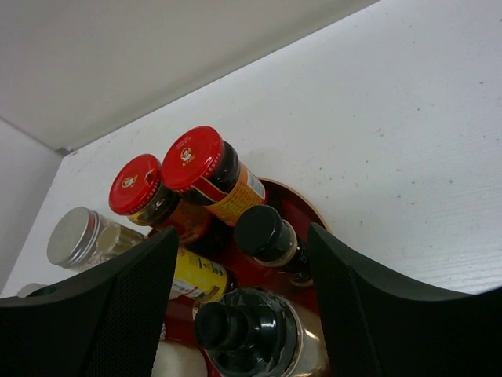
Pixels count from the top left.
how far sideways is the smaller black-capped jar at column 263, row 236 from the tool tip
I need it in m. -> Around 0.014 m right.
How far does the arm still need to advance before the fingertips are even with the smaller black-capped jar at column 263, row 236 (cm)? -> Something like 3.8 cm.
